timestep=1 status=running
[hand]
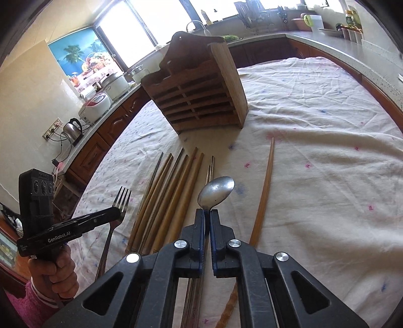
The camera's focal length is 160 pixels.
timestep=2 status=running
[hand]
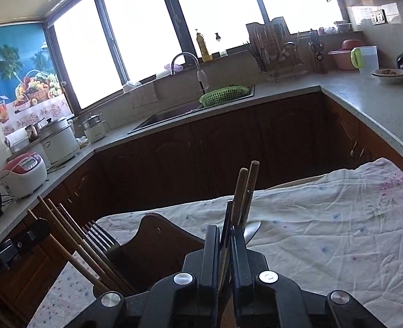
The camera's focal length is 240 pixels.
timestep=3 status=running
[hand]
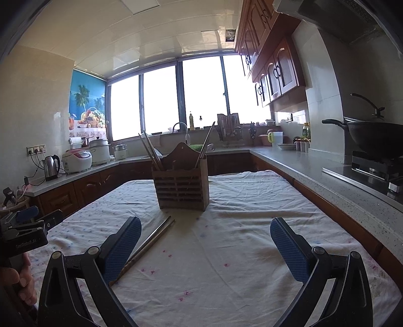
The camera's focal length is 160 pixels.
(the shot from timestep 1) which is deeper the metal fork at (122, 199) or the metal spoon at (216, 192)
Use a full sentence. When the metal fork at (122, 199) and the metal spoon at (216, 192) are compared by camera distance, the farther is the metal fork.
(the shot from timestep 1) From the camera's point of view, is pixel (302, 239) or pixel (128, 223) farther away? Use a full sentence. Of the two, pixel (128, 223) and pixel (302, 239), the farther is pixel (128, 223).
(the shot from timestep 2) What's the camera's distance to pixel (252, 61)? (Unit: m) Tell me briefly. From the lens, pixel (252, 61) is about 1.507 metres away.
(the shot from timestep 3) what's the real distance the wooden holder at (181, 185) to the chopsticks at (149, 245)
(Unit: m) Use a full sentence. The distance of the wooden holder at (181, 185) from the chopsticks at (149, 245) is about 0.188 metres.
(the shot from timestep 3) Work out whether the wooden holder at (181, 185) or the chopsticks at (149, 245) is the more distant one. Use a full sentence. Measured from the camera, the farther of the wooden holder at (181, 185) and the chopsticks at (149, 245) is the wooden holder.
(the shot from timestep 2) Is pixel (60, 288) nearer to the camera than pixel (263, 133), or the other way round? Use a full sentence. The nearer to the camera, of pixel (263, 133) and pixel (60, 288), is pixel (60, 288).
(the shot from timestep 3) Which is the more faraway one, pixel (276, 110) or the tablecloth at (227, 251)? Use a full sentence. Between pixel (276, 110) and the tablecloth at (227, 251), the one lying at greater depth is pixel (276, 110).
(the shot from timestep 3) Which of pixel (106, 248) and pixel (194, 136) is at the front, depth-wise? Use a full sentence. Comparing pixel (106, 248) and pixel (194, 136), the smaller distance from the camera belongs to pixel (106, 248).
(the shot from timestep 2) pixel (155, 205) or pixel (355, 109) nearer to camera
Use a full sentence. Of pixel (355, 109) and pixel (155, 205), the one nearer the lens is pixel (355, 109).
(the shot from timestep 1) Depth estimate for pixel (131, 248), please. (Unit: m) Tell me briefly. The depth of pixel (131, 248) is 0.176 metres.
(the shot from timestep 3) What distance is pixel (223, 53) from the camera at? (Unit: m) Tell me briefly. Pixel (223, 53) has a depth from the camera of 1.834 metres.
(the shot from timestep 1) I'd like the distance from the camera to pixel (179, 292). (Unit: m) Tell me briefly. Pixel (179, 292) is at a depth of 0.120 metres.
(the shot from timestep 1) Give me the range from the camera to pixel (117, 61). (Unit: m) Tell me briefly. The z-distance from the camera to pixel (117, 61) is 1.645 metres.
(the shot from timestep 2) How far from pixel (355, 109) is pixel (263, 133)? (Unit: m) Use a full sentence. The actual distance between pixel (263, 133) and pixel (355, 109) is close to 0.611 metres.
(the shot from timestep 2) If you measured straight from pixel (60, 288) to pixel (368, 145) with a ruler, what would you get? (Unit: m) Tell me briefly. The distance separating pixel (60, 288) and pixel (368, 145) is roughly 0.899 metres.
